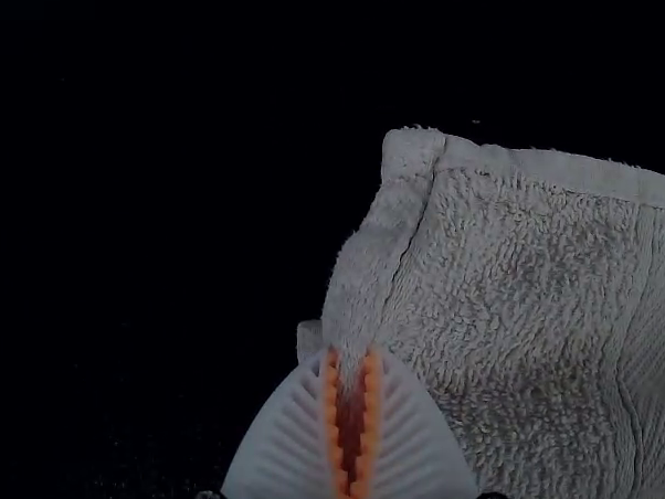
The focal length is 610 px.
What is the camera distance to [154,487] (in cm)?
15.3

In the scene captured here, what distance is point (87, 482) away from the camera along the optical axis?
15.4cm

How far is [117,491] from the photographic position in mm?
153

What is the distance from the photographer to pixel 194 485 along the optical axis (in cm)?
15.3
